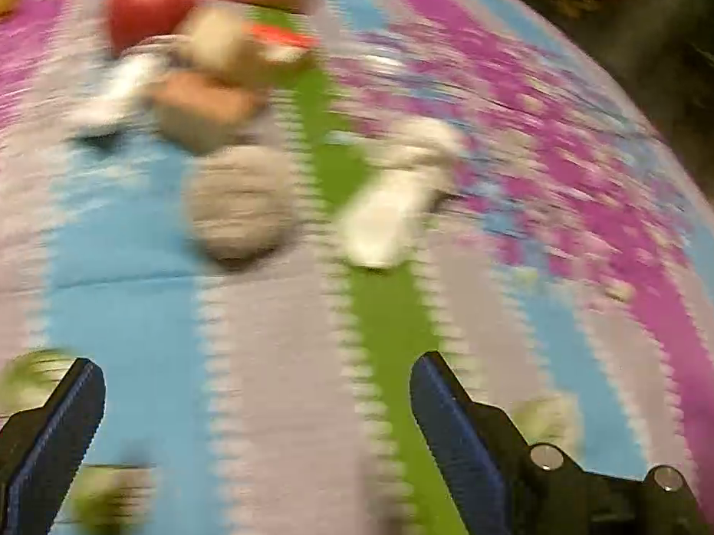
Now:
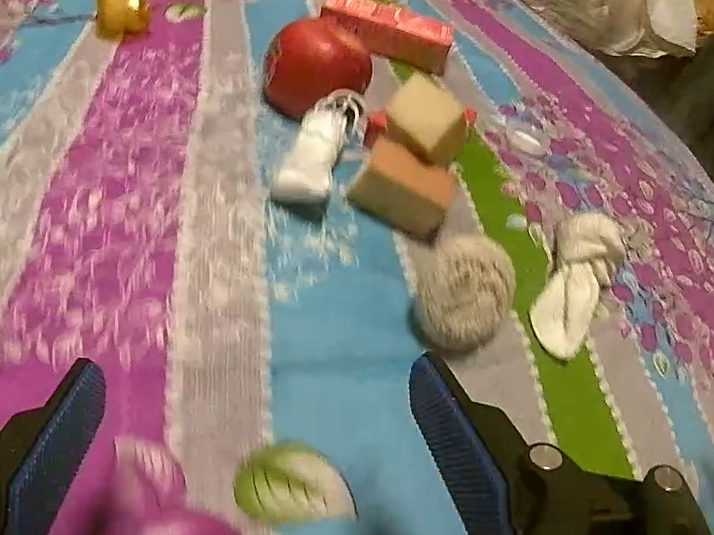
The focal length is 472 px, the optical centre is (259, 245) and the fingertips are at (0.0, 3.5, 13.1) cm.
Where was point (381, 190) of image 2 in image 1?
[172, 116]
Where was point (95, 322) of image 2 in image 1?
out of view
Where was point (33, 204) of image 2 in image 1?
out of view
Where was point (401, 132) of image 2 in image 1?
[198, 60]
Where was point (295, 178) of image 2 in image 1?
[84, 115]
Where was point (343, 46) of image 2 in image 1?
out of view
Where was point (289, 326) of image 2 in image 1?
[66, 248]
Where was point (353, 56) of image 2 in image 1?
[176, 2]
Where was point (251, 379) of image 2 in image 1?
[25, 296]
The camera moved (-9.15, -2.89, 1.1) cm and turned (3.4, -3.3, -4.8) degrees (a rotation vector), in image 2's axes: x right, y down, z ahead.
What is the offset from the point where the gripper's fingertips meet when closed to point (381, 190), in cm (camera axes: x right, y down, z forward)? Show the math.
In image 1: (172, 116)
Lens distortion: small
With the camera's turn undone = (172, 116) rotated by (-3.4, 3.3, 4.8) degrees = (211, 141)
Parallax in x = 211 - 381 = -170 px
Pixels from centre = 211 - 259 = -48 px
Depth = (focal length * move right - pixels from centre * move ahead) / parallax = (472 * (-9.15) - (-48) * 1.1) / (-170) = (-4318.8 - (-52.8)) / (-170) = -4266 / (-170) = 25.1 cm
Right of the camera ≈ 6.7 cm
Down from the camera ≈ -3.0 cm
From the fingertips = (right, down, depth) - fingertips = (6.7, -3.0, 25.1) - (0.0, 3.5, 13.1) = (6.7, -6.5, 12.0) cm
Would closing now pinch that exact spot? no
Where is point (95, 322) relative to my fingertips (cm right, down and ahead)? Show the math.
In image 1: out of view, so can't triangulate
Estimated depth ≈ 18.9 cm
Right of the camera ≈ -6.9 cm
Down from the camera ≈ 3.3 cm
From the fingertips = (right, down, depth) - fingertips = (-6.9, 3.3, 18.9) - (0.0, 3.5, 13.1) = (-6.9, -0.2, 5.8) cm
Would closing now pinch that exact spot? no
